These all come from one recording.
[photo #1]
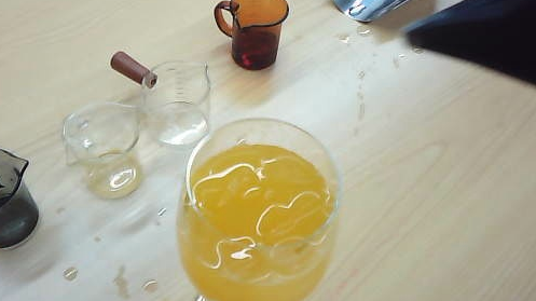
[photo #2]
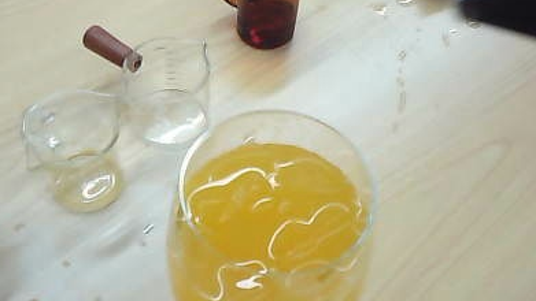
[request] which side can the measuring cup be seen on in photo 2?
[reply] left
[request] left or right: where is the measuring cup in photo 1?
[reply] left
